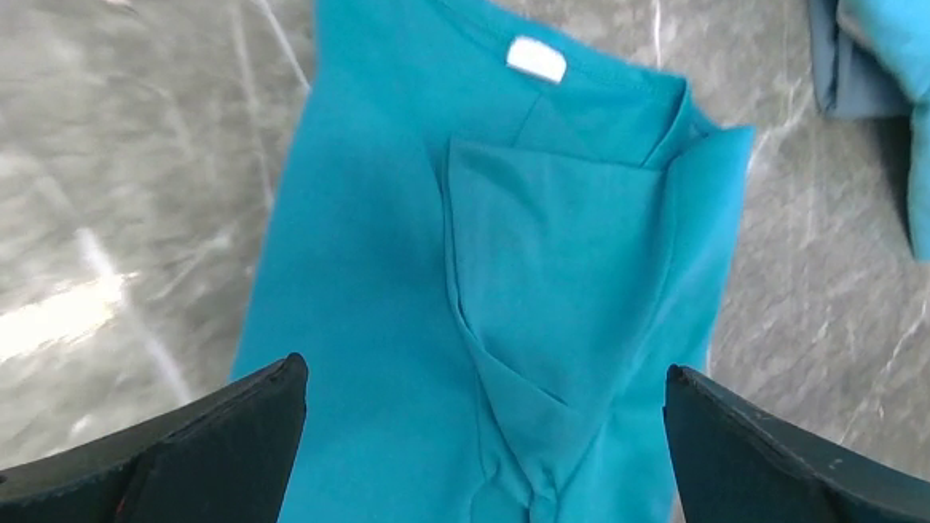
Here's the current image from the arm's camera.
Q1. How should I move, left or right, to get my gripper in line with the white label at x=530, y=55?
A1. right

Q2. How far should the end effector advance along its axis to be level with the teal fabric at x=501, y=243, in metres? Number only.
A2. 0.114

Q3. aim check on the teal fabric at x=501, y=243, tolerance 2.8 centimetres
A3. No

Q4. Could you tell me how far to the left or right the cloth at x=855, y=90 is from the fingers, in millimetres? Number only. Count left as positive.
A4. -209

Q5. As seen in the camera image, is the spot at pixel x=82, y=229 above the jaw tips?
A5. Yes

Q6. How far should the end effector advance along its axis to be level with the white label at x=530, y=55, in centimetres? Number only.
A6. 18.8

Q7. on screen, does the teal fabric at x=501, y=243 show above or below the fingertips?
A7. Above

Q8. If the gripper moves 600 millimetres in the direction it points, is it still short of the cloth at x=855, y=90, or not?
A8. No

